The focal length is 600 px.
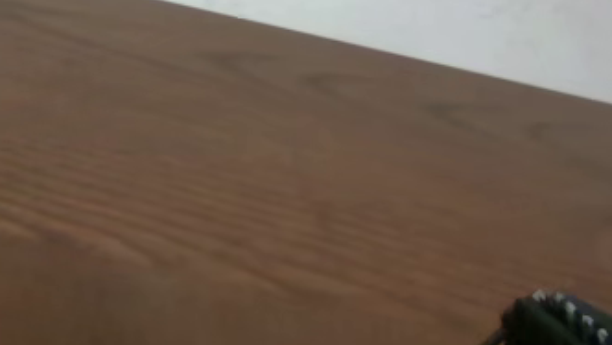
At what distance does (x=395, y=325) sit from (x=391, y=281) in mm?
32

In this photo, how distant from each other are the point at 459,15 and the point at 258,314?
0.40 m

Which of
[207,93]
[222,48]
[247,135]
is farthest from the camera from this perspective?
[222,48]

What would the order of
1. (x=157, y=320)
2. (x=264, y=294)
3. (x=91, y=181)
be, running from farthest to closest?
(x=91, y=181), (x=264, y=294), (x=157, y=320)

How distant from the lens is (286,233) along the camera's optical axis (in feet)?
1.20

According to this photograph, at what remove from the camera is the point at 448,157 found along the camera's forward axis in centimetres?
48.7

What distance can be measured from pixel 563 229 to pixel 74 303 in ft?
1.10

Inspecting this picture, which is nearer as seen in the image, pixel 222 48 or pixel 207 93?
pixel 207 93

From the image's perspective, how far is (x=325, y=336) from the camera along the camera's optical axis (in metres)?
0.32

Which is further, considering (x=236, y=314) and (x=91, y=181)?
(x=91, y=181)

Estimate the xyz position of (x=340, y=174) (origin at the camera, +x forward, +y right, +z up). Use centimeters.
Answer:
(43.0, 2.3, -0.1)

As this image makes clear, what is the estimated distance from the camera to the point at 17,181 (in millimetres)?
338

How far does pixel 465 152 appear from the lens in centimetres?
49.9

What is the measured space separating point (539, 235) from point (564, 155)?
0.13 meters

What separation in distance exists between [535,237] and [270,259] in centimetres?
19.6

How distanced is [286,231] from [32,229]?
0.15 m

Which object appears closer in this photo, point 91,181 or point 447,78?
point 91,181

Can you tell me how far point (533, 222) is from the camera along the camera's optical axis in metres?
0.45

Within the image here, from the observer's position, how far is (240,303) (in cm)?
31.5

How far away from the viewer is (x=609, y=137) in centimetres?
58.9

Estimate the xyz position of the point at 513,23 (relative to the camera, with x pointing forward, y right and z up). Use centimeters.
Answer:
(59.9, 20.2, 14.7)

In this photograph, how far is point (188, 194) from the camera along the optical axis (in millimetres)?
370

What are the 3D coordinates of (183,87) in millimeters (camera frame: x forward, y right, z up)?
(467, -98, 68)
